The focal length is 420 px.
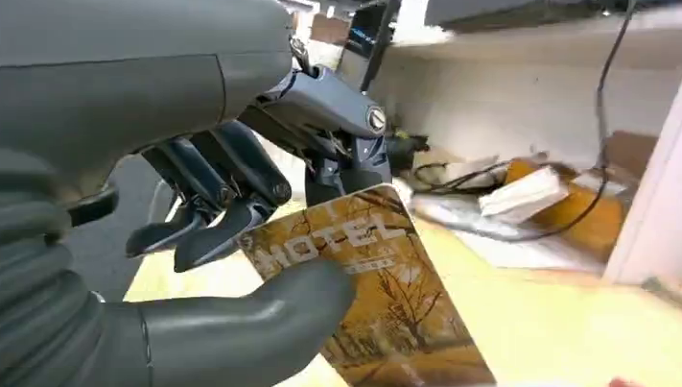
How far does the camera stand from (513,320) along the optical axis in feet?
0.946

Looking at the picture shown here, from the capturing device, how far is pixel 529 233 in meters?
0.479

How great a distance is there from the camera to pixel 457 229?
1.497 ft

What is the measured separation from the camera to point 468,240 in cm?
42.9

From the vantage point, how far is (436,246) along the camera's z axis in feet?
1.318
